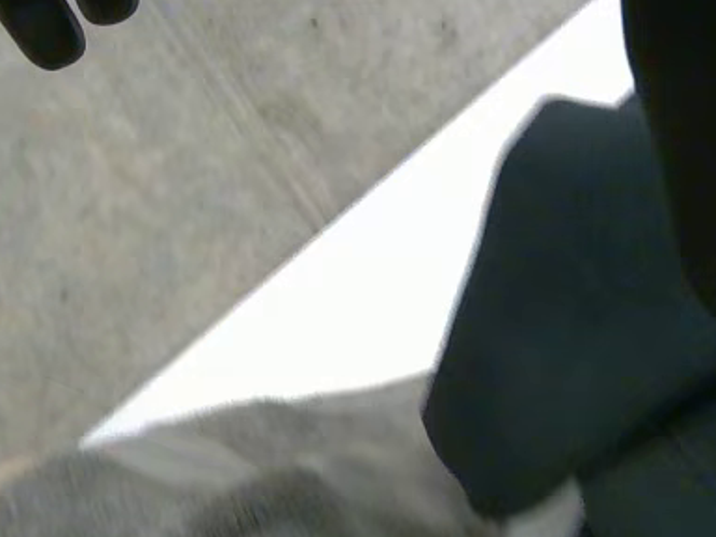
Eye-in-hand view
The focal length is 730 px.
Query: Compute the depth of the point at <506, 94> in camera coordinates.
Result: 0.668 metres
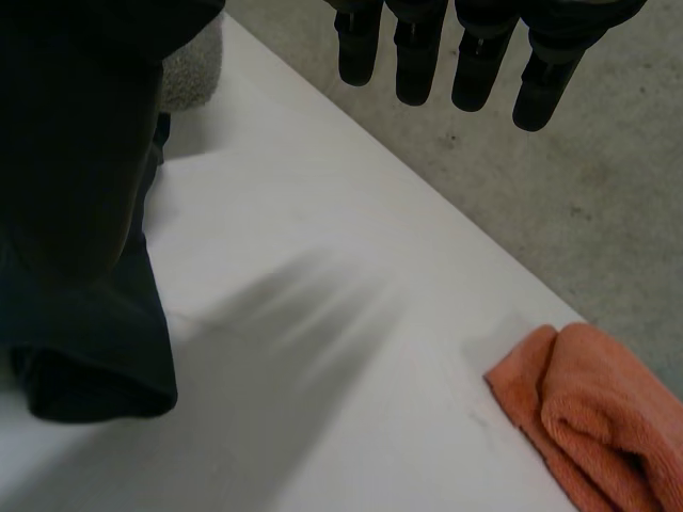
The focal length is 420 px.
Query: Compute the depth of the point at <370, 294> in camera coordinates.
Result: 0.333 metres
